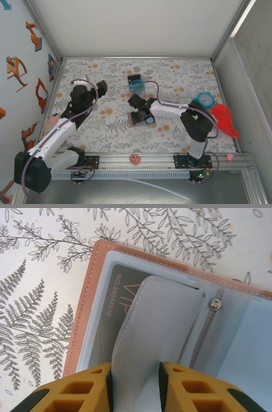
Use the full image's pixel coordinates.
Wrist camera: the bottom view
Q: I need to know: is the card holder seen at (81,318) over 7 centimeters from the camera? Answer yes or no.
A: yes
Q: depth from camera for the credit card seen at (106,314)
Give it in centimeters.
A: 10.2 centimeters.
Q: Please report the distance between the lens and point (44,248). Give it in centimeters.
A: Somewhere near 11.2 centimeters.
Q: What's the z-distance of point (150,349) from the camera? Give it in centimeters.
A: Point (150,349) sits about 9.3 centimeters away.
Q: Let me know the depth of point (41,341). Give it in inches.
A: Close to 4.9 inches.
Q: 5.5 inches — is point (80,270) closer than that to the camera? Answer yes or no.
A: yes
